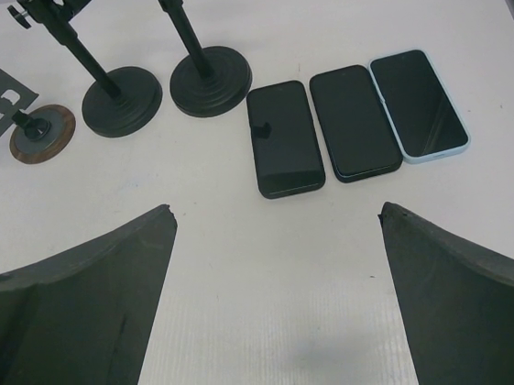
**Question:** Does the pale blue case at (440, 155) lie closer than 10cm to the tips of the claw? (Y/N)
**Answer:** N.

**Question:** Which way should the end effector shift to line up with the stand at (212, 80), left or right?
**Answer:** left

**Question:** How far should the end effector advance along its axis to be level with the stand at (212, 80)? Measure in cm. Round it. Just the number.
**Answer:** 31

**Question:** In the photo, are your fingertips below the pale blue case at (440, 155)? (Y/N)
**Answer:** Y.

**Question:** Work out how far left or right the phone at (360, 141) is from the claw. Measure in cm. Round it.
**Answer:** 9 to the right

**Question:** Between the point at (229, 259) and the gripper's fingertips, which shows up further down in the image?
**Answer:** The point at (229, 259).

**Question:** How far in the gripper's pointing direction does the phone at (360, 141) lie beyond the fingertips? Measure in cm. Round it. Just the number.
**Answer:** 20

